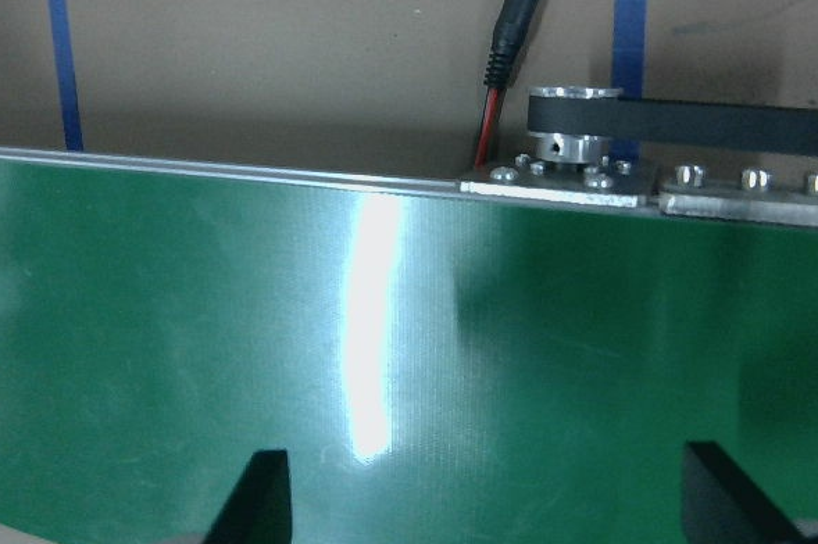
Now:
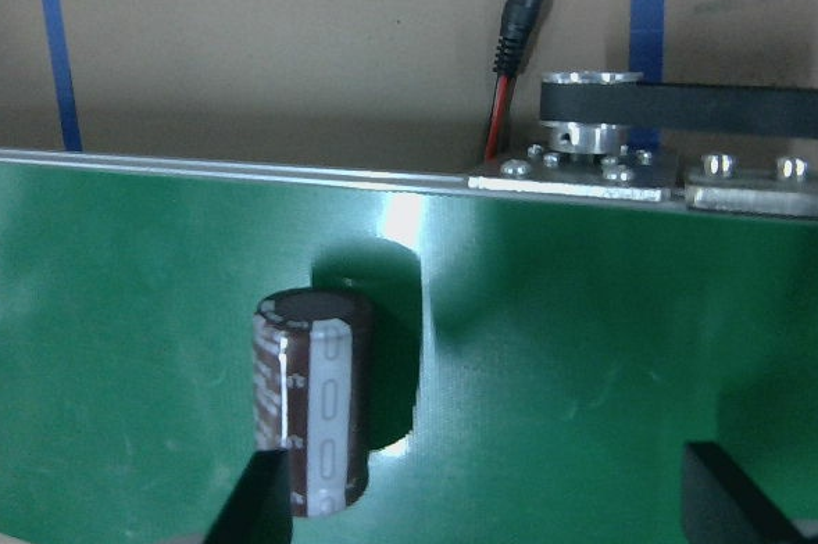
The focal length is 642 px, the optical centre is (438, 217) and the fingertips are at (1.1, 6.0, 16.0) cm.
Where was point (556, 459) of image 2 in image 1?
[538, 443]
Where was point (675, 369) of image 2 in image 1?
[646, 357]
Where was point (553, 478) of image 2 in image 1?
[534, 460]
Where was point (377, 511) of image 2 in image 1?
[365, 500]
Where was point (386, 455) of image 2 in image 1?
[376, 446]
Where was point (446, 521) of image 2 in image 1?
[434, 505]
